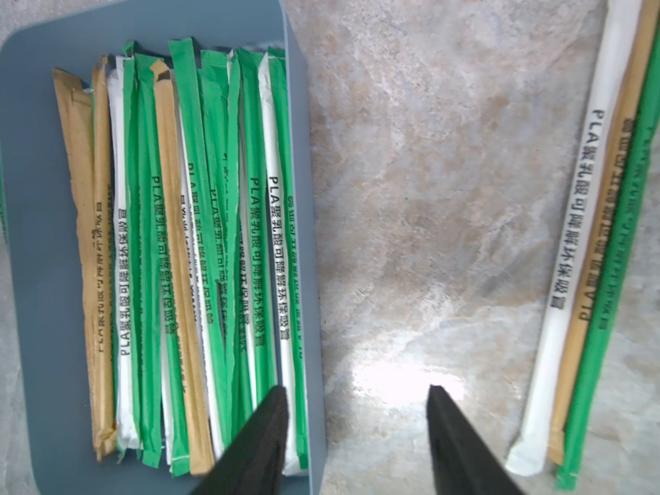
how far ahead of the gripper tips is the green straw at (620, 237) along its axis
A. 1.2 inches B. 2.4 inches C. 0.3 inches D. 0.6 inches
B. 2.4 inches

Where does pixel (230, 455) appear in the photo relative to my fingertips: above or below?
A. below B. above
A. below

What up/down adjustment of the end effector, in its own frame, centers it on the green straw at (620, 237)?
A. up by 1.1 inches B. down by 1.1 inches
A. up by 1.1 inches

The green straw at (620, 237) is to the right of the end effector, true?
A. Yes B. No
A. Yes

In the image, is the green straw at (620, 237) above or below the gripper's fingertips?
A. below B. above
B. above

